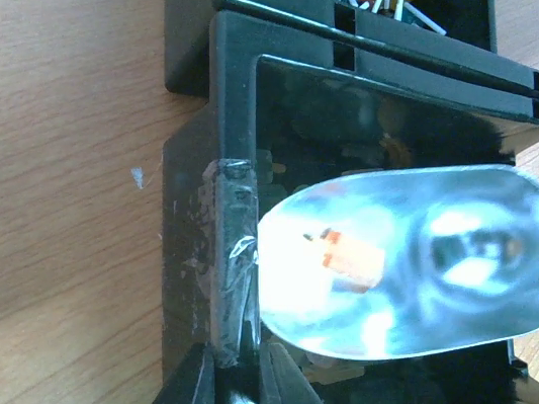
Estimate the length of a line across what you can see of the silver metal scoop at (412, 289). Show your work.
Actual size ≈ 6.5 cm
Opposite edges: (405, 170), (416, 356)
Size in the image = √((416 - 405)² + (356 - 170)²) = 186 px
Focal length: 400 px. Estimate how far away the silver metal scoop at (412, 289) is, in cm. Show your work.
Depth = focal length × actual size / size in the image = 400 × 6.5 / 186 = 14.0 cm
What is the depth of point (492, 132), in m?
0.148
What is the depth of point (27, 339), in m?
0.134
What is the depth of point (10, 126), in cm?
13.5
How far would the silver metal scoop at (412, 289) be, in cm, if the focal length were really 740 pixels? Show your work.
Depth = focal length × actual size / size in the image = 740 × 6.5 / 186 = 25.9 cm
